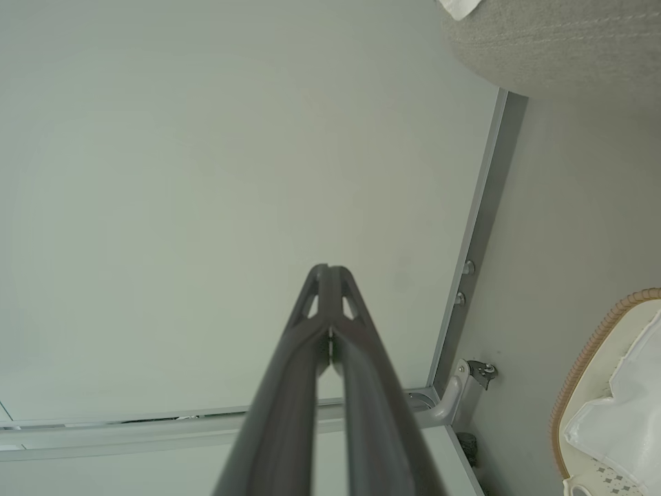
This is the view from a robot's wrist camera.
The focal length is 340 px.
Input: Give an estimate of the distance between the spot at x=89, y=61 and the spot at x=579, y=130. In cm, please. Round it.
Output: Approximately 81 cm.
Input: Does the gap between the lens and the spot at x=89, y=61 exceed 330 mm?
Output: Yes.
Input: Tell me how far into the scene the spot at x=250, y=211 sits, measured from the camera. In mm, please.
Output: Approximately 700 mm.
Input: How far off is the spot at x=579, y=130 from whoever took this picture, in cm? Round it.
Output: Approximately 59 cm.
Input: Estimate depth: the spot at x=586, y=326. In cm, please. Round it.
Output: Approximately 57 cm.
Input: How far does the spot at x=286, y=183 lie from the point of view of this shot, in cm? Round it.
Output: Approximately 69 cm.
